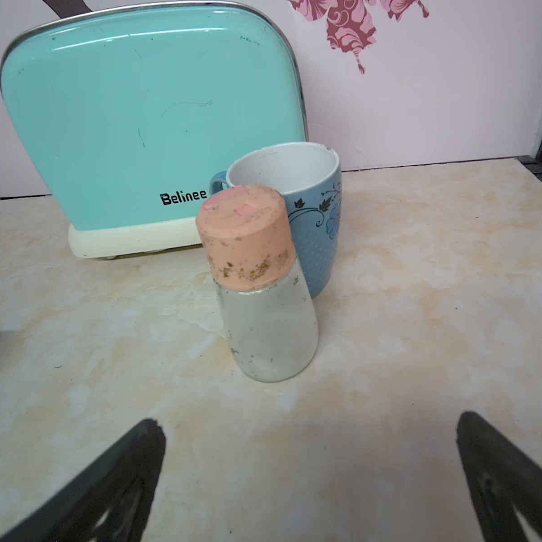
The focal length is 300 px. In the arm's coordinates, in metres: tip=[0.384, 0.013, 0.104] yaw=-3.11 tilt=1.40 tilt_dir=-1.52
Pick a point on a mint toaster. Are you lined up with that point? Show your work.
Mint toaster: pixel (144, 93)
Where the gripper would land if it went straight down: (330, 531)
Error right in the image ≈ -0.133 m
Error up in the image ≈ 0.229 m
Image right, in the arm's axes = (cos(yaw), sin(yaw)) = (cos(-3.11), sin(-3.11)) = (-1.000, -0.032)
Image up, in the arm's axes = (-sin(yaw), cos(yaw)) = (0.032, -1.000)
Move = error right × image right + error up × image up = -0.133 × (-1.000, -0.032) + 0.229 × (0.032, -1.000) = (0.140, -0.225) m
Goal = tip + move = (0.384, 0.013) + (0.140, -0.225) = (0.524, -0.212) m
Length of the move = √(0.140² + (-0.225)²) = 0.265 m
Lined up (within 0.02 m)? 0.265 ≥ 0.02, so no
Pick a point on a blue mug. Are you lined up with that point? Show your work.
Blue mug: pixel (297, 168)
Where the gripper would land if it went straight down: (330, 531)
Error right in the image ≈ -0.012 m
Error up in the image ≈ 0.196 m
Image right, in the arm's axes = (cos(yaw), sin(yaw)) = (cos(-3.11), sin(-3.11)) = (-1.000, -0.032)
Image up, in the arm's axes = (-sin(yaw), cos(yaw)) = (0.032, -1.000)
Move = error right × image right + error up × image up = -0.012 × (-1.000, -0.032) + 0.196 × (0.032, -1.000) = (0.018, -0.196) m
Goal = tip + move = (0.384, 0.013) + (0.018, -0.196) = (0.402, -0.183) m
Length of the move = √(0.018² + (-0.196)²) = 0.197 m
Lined up (within 0.02 m)? 0.197 ≥ 0.02, so no
